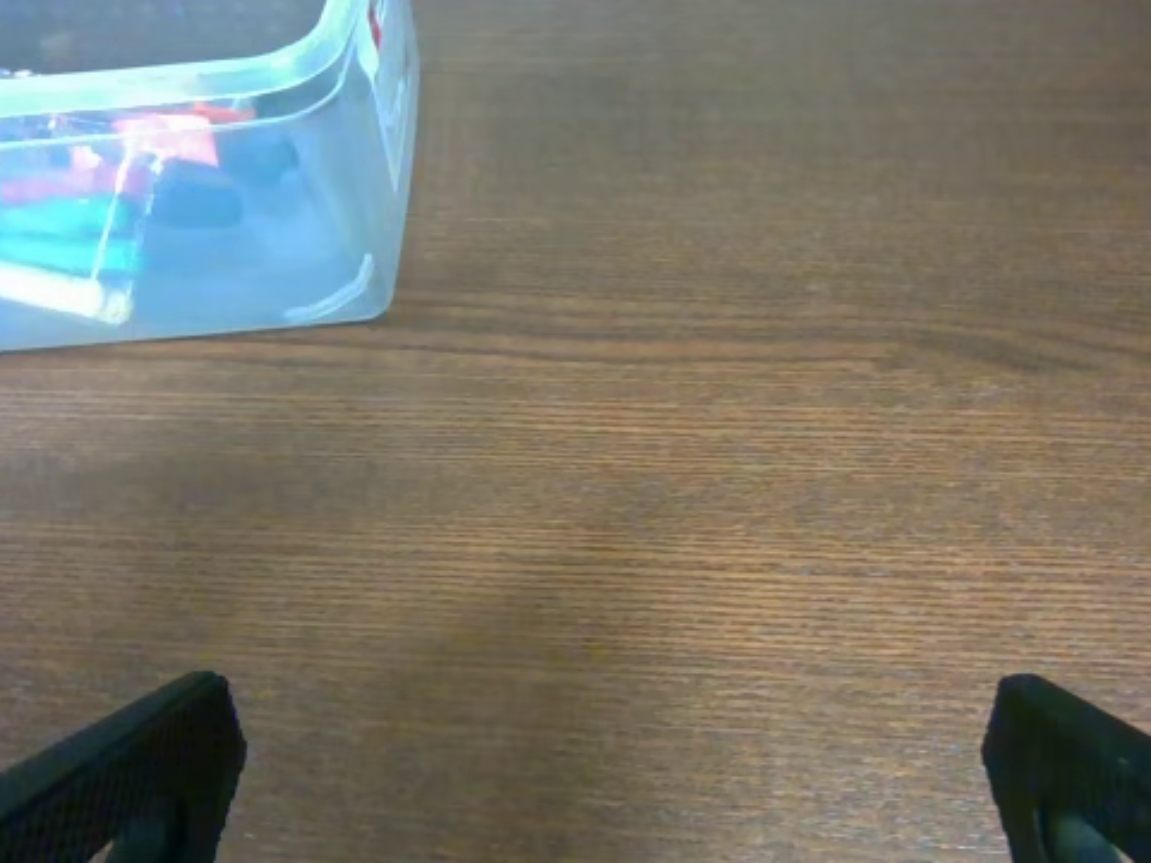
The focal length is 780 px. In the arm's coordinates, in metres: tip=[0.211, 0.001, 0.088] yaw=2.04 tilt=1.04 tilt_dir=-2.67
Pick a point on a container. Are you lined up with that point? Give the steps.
Container: pixel (133, 159)
Spot straight below the gripper: (616, 837)
Offset right in the image ≈ -0.126 m
Offset up in the image ≈ 0.148 m
Image right, in the arm's axes = (cos(yaw), sin(yaw)) = (cos(2.04), sin(2.04)) = (-0.452, 0.892)
Image up, in the arm's axes = (-sin(yaw), cos(yaw)) = (-0.892, -0.452)
Move = offset right * image right + offset up * image up = -0.126 * (-0.452, 0.892) + 0.148 * (-0.892, -0.452) = (-0.075, -0.179) m
Goal = tip + move = (0.211, 0.001) + (-0.075, -0.179) = (0.136, -0.178) m
Length of the move = sqrt((-0.075)^2 + (-0.179)^2) = 0.194 m
Lined up (within 0.02 m)? 0.194 >= 0.02, so no
